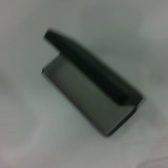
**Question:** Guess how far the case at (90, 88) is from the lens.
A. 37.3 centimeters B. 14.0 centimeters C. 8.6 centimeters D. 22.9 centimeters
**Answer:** A. 37.3 centimeters

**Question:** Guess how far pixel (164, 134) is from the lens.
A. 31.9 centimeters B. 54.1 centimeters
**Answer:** A. 31.9 centimeters

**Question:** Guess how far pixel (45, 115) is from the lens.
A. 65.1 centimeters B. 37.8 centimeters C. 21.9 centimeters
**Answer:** B. 37.8 centimeters

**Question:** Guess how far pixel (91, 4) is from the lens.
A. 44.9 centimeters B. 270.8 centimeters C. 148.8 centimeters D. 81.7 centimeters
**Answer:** A. 44.9 centimeters

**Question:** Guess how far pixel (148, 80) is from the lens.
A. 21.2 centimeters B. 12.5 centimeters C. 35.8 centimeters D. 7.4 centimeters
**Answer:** C. 35.8 centimeters

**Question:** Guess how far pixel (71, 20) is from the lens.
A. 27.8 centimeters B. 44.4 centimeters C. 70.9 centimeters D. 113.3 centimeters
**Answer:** B. 44.4 centimeters

